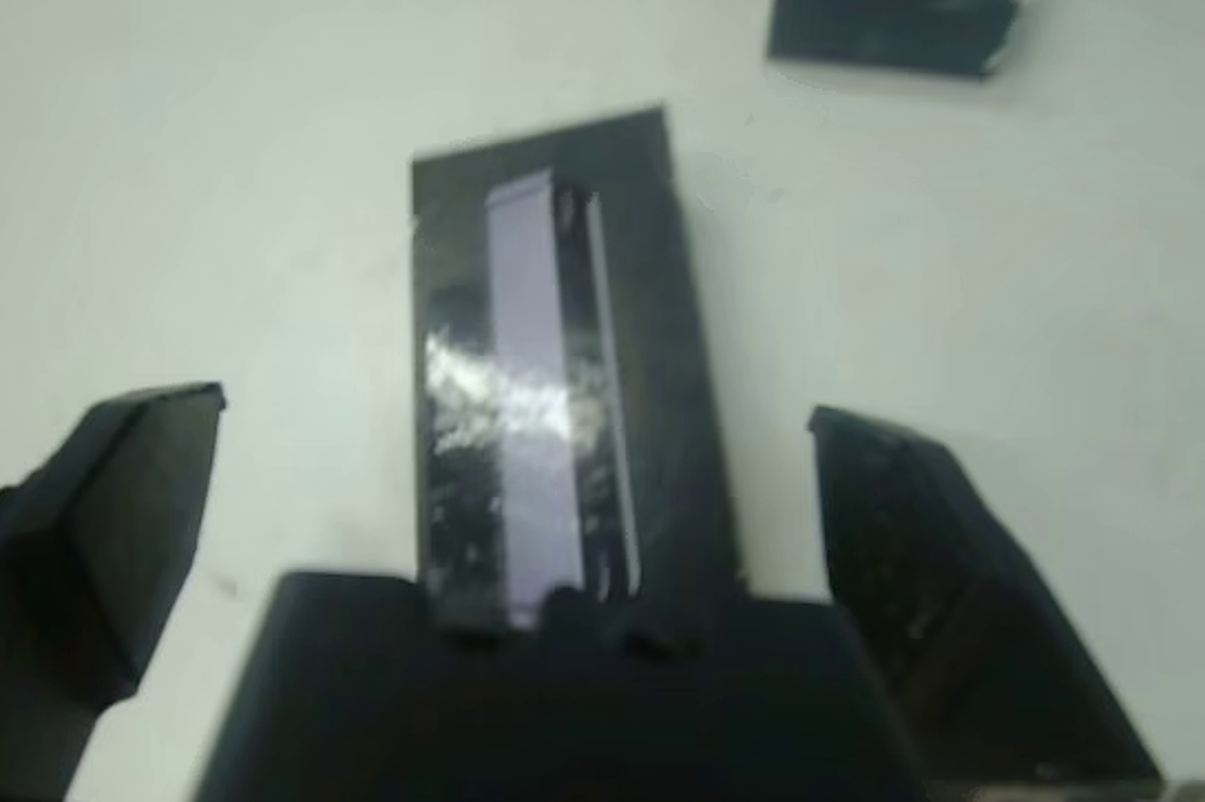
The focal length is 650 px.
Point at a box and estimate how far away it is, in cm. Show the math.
Position in the image: (571, 471)
Endpoints: (418, 406), (706, 359)
Size in the image = sqrt((706 - 418)**2 + (406 - 359)**2) = 292 px
Actual size ~ 4.9 cm
Distance = focal length * actual size / size in the image = 650 * 4.9 / 292 = 10.9 cm
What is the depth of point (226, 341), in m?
0.164
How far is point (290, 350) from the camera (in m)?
0.159
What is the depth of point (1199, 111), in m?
0.127
